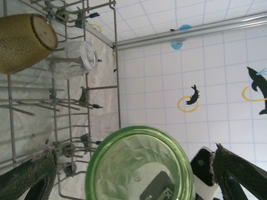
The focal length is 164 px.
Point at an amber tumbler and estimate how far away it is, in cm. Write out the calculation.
Pixel: (25, 41)
Endpoints: (29, 13), (29, 67)
Span in the image = 67 − 13 = 54 px
Real span ≈ 6.9 cm
Depth = focal length × real span ÷ span in the image = 164 × 6.9 ÷ 54 = 21.0 cm
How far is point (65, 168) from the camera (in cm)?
39.1
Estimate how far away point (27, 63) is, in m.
0.23
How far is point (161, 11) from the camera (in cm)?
53.1
